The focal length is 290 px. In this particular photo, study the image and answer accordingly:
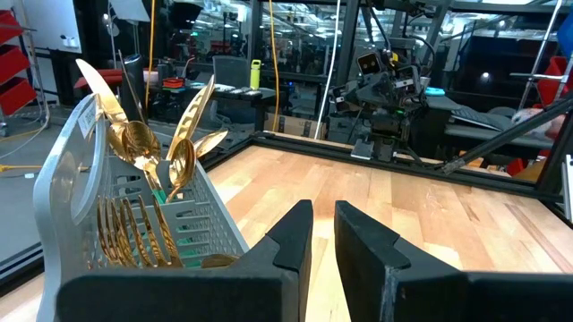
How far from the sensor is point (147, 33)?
11.553 feet

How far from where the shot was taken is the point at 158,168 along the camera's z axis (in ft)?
1.014

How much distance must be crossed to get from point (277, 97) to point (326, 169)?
6.380 ft

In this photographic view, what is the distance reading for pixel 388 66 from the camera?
1.936 ft

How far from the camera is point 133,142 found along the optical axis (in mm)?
301

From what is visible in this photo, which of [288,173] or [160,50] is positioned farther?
[160,50]

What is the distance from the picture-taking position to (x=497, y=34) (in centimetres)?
270.2

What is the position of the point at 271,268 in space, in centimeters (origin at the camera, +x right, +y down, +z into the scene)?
(-0.4, 2.1, 5.9)

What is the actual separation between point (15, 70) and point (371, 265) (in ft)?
13.704

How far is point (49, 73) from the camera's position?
11.716 feet

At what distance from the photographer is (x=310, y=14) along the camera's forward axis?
11.198 feet

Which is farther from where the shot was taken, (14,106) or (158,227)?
(14,106)

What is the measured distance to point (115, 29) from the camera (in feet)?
11.435

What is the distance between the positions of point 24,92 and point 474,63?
15.475 feet

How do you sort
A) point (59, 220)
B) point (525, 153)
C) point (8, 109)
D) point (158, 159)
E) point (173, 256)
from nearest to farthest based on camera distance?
point (59, 220) → point (173, 256) → point (158, 159) → point (525, 153) → point (8, 109)

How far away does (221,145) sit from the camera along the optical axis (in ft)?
2.424

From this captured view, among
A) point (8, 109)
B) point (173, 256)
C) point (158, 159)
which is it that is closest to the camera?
point (173, 256)

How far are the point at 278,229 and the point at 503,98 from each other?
345.8cm

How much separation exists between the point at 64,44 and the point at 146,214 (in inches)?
167.70

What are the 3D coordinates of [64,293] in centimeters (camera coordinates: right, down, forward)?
(-2.8, 1.6, 3.5)

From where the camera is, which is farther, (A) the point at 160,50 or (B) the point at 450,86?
(A) the point at 160,50

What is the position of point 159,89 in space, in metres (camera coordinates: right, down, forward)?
(-1.014, -0.581, 2.263)

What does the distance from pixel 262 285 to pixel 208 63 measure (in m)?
3.716
